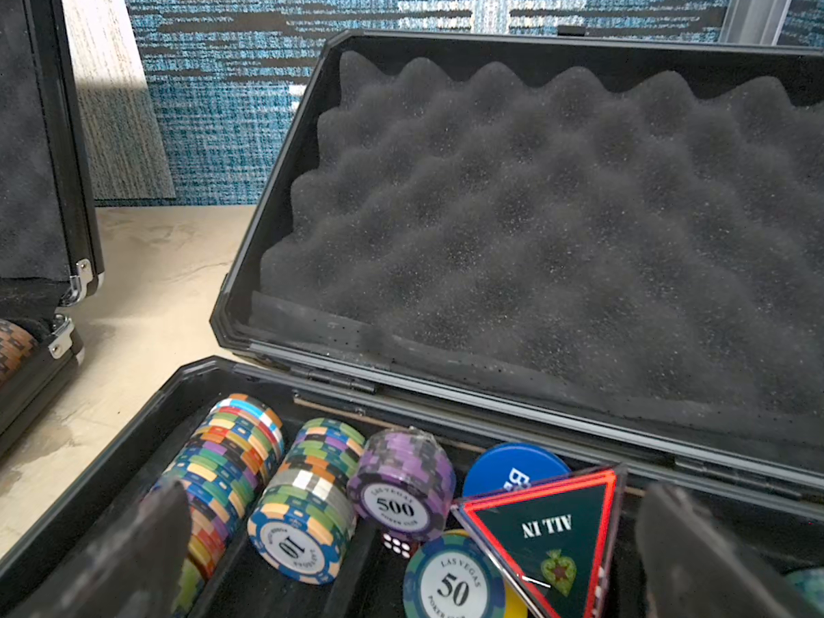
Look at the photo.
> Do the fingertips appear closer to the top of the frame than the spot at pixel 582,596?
Yes.
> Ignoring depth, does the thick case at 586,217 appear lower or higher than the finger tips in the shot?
In the shot, the thick case at 586,217 appears higher than the finger tips.
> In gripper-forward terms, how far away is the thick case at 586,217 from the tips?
Still 18.6 centimetres.
